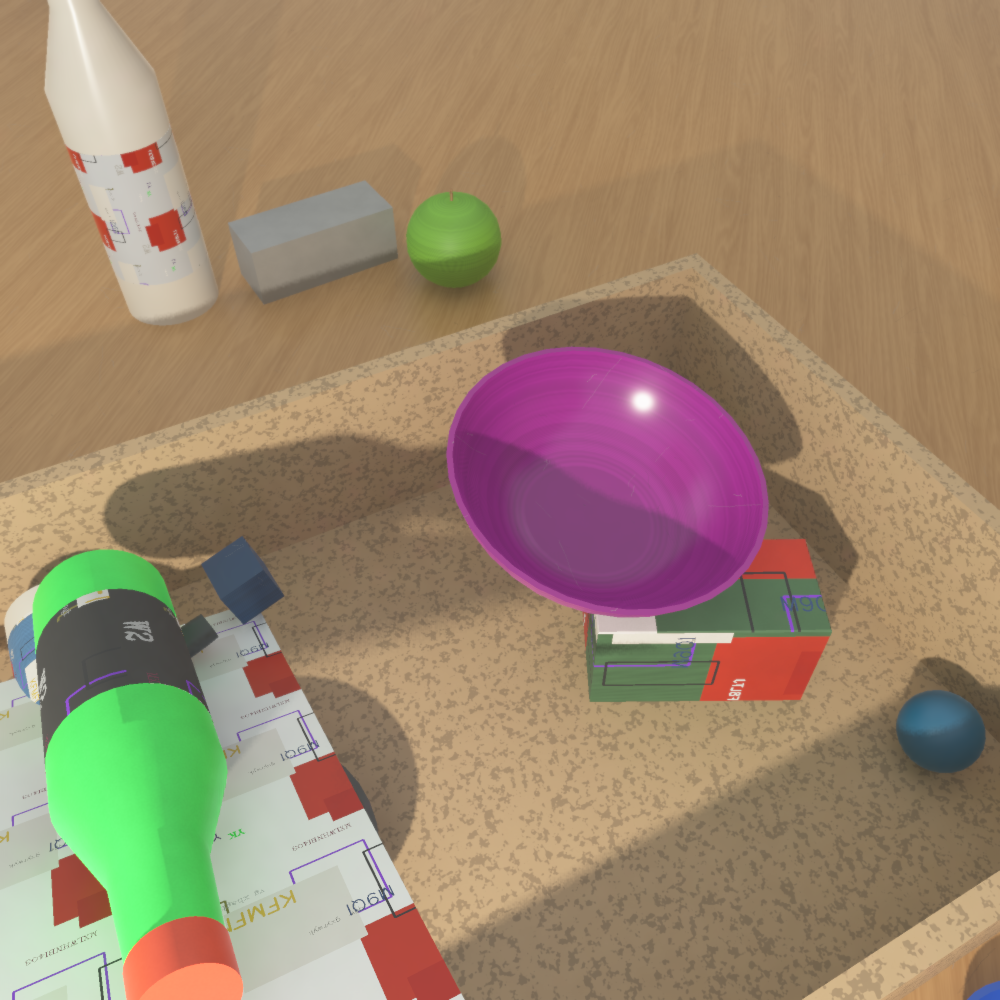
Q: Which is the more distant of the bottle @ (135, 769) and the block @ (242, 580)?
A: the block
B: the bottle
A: A
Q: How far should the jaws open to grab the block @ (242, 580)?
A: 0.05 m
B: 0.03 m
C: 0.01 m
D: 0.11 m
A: B
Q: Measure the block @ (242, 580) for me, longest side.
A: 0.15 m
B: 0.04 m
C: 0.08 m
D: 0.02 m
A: B
